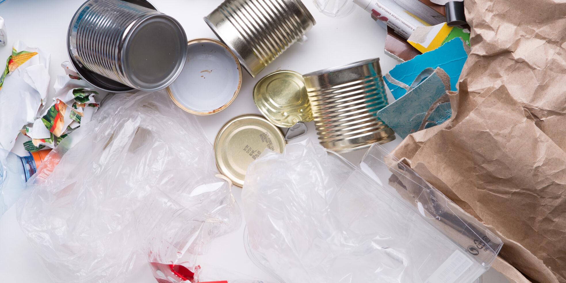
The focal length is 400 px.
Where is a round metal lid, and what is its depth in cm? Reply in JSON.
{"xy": [207, 78], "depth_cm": 43.2}
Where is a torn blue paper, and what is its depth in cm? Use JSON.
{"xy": [429, 60], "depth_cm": 38.6}
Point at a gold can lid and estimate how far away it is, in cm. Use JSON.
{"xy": [244, 144], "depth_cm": 44.4}
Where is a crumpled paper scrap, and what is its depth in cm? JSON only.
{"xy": [63, 111], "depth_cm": 40.6}
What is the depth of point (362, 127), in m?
0.383
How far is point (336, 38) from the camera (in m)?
0.435
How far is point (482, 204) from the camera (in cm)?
32.3
